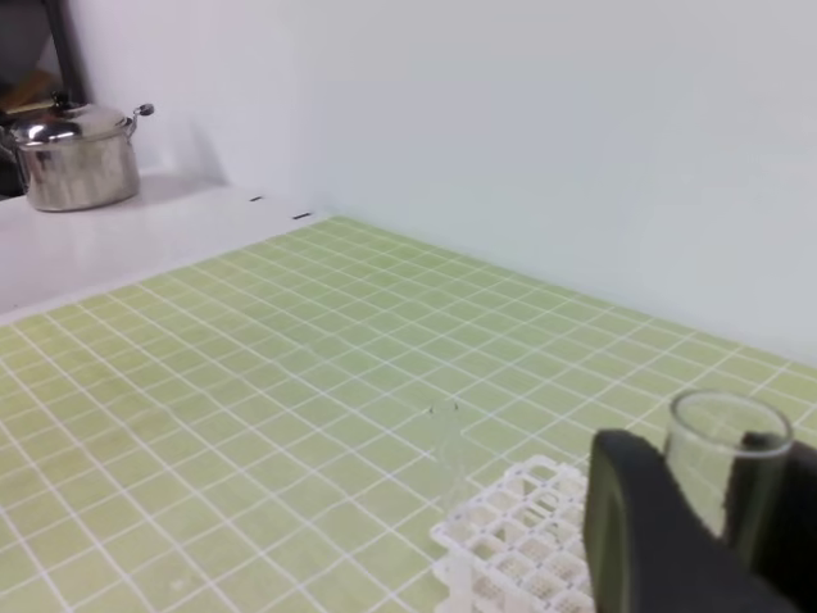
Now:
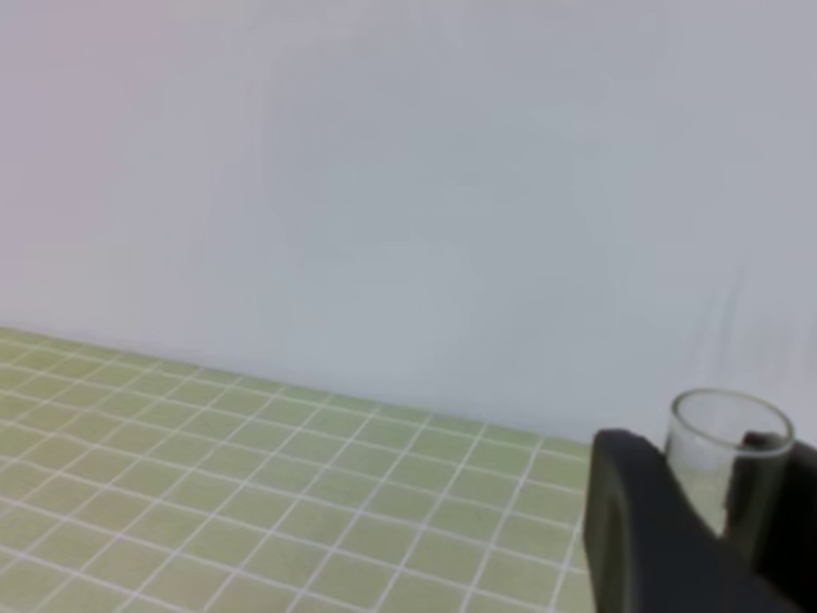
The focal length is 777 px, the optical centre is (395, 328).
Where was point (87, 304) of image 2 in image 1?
[471, 226]
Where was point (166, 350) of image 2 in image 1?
[522, 267]
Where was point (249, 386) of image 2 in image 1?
[582, 301]
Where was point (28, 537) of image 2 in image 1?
[419, 366]
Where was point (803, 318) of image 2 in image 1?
out of view
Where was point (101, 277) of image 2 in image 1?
[485, 206]
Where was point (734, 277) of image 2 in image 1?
out of view
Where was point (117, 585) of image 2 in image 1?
[472, 401]
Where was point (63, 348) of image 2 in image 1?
[449, 257]
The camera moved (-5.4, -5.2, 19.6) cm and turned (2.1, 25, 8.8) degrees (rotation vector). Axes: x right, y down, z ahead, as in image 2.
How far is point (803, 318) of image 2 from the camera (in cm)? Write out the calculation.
Same point in image 1: out of view, so can't triangulate
Depth by eye ≈ 52.0 cm
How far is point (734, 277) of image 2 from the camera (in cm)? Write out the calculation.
Same point in image 1: out of view, so can't triangulate
Depth by eye ≈ 52.4 cm
